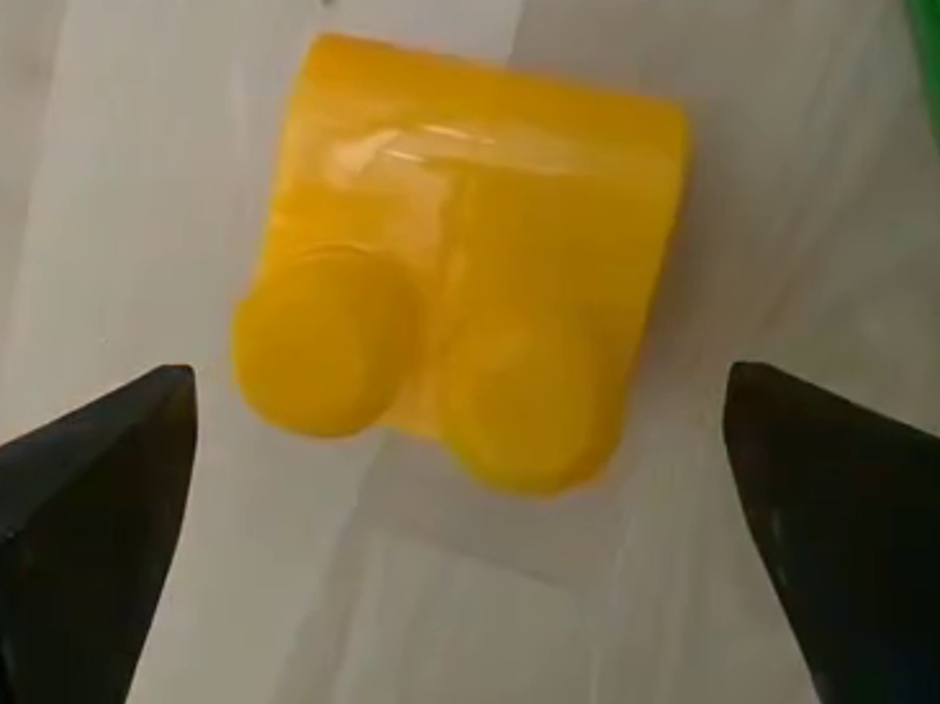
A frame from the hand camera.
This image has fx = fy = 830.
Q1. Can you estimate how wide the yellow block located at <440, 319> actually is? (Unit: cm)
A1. 6.1 centimeters, roughly.

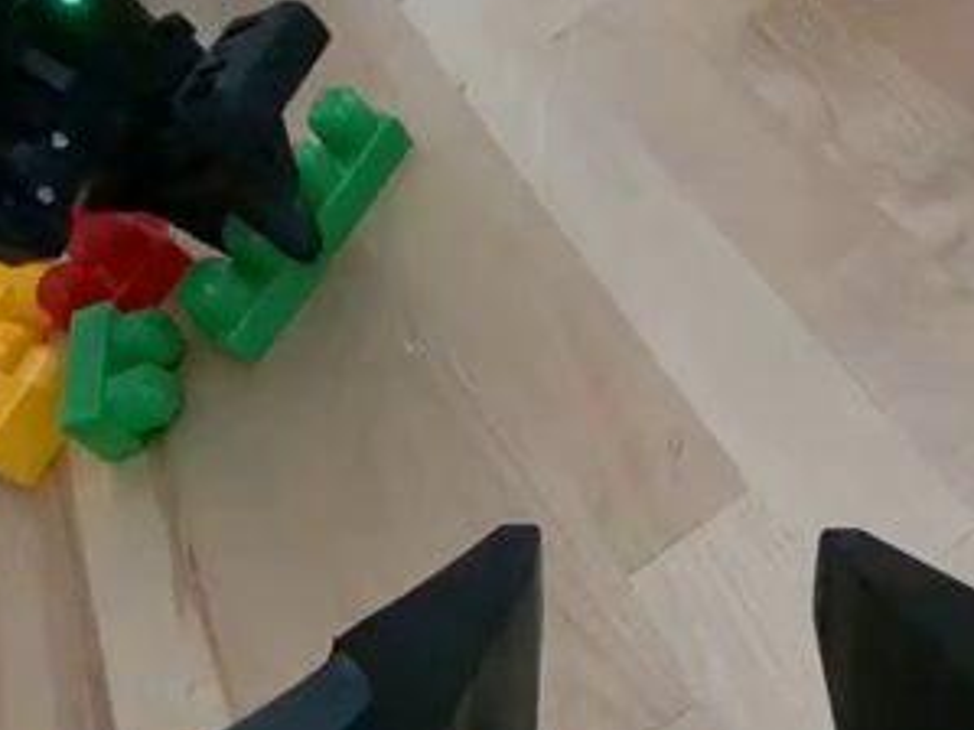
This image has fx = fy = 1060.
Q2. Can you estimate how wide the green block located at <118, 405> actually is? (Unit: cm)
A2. 4.5 centimeters, roughly.

